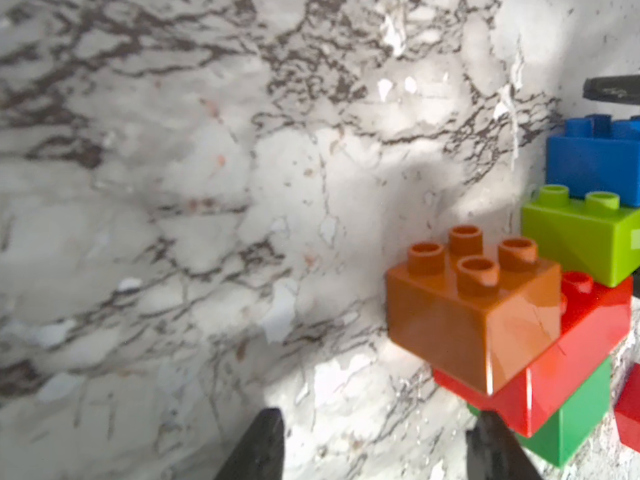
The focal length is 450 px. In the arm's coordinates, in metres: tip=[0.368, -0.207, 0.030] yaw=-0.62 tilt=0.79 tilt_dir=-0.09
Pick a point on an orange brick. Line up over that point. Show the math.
Orange brick: pixel (475, 311)
Where the gripper would land: (323, 390)
Gap right in the image ≈ 0.018 m
Gap up in the image ≈ 0.024 m
Image right, in the arm's axes = (cos(yaw), sin(yaw)) = (cos(-0.62), sin(-0.62)) = (0.814, -0.581)
Image up, in the arm's axes = (-sin(yaw), cos(yaw)) = (0.581, 0.814)
Move = gap right × image right + gap up × image up = 0.018 × (0.814, -0.581) + 0.024 × (0.581, 0.814) = (0.029, 0.009) m
Target = tip + move = (0.368, -0.207) + (0.029, 0.009) = (0.397, -0.198) m
Distance to move = √(0.029² + 0.009²) = 0.030 m
Already lined up (within 0.02 m)? 0.030 ≥ 0.02, so no
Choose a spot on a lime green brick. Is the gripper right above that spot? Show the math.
Lime green brick: pixel (594, 235)
Where the gripper would land: (323, 390)
Gap right in the image ≈ 0.081 m
Gap up in the image ≈ 0.030 m
Image right, in the arm's axes = (cos(yaw), sin(yaw)) = (cos(-0.62), sin(-0.62)) = (0.814, -0.581)
Image up, in the arm's axes = (-sin(yaw), cos(yaw)) = (0.581, 0.814)
Move = gap right × image right + gap up × image up = 0.081 × (0.814, -0.581) + 0.030 × (0.581, 0.814) = (0.083, -0.023) m
Target = tip + move = (0.368, -0.207) + (0.083, -0.023) = (0.451, -0.230) m
Distance to move = √(0.083² + (-0.023)²) = 0.086 m
Lined up (within 0.02 m)? 0.086 ≥ 0.02, so no
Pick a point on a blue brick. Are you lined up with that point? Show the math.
Blue brick: pixel (607, 155)
Where the gripper would land: (323, 390)
Gap right in the image ≈ 0.095 m
Gap up in the image ≈ 0.052 m
Image right, in the arm's axes = (cos(yaw), sin(yaw)) = (cos(-0.62), sin(-0.62)) = (0.814, -0.581)
Image up, in the arm's axes = (-sin(yaw), cos(yaw)) = (0.581, 0.814)
Move = gap right × image right + gap up × image up = 0.095 × (0.814, -0.581) + 0.052 × (0.581, 0.814) = (0.108, -0.013) m
Target = tip + move = (0.368, -0.207) + (0.108, -0.013) = (0.476, -0.220) m
Distance to move = √(0.108² + (-0.013)²) = 0.109 m
Lined up (within 0.02 m)? 0.109 ≥ 0.02, so no
